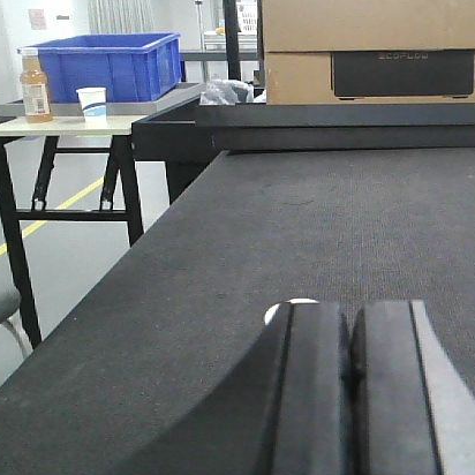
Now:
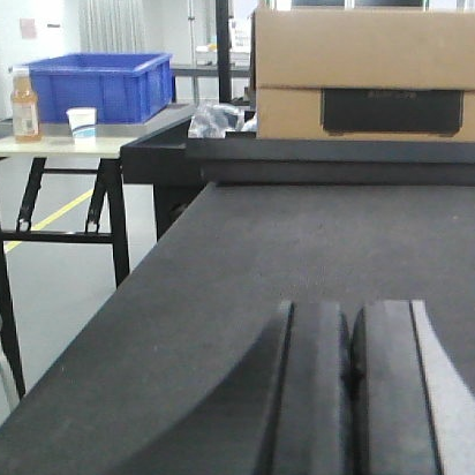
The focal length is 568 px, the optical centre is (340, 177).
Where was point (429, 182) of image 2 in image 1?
[443, 145]
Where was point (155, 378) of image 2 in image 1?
[169, 326]
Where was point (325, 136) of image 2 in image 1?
[336, 100]
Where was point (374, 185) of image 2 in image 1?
[387, 149]
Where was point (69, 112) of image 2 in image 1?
[79, 91]
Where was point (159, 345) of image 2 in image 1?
[173, 296]
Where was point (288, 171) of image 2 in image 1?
[300, 137]
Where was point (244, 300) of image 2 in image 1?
[259, 255]
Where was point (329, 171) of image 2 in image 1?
[341, 136]
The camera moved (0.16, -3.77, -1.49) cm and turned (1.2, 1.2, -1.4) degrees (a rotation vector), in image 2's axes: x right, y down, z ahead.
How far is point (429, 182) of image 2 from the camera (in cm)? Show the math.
Same point in image 1: (443, 145)
Lens distortion: small
Without the rotation = (443, 145) rotated by (-1.2, -1.2, 1.4) degrees = (431, 159)
Disparity in y = 159 - 182 = -23 px
Pixels from centre = 159 - 177 = -18 px
Depth = (focal length × move down - pixels from centre × move ahead) / disparity = (568 × (-3.77) - (-18) × (-1.49)) / (-23) = (-2141.36 - 26.82) / (-23) = -2168.18 / (-23) = 94.3 cm
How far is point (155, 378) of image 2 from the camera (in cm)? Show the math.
Same point in image 1: (169, 326)
Lens distortion: small
Without the rotation = (169, 326) rotated by (-1.2, -1.2, 1.4) degrees = (151, 335)
Disparity in y = 335 - 378 = -43 px
Pixels from centre = 335 - 177 = 158 px
Depth = (focal length × move down - pixels from centre × move ahead) / disparity = (568 × (-3.77) - 158 × (-1.49)) / (-43) = (-2141.36 - (-235.42)) / (-43) = -1905.94 / (-43) = 44.3 cm
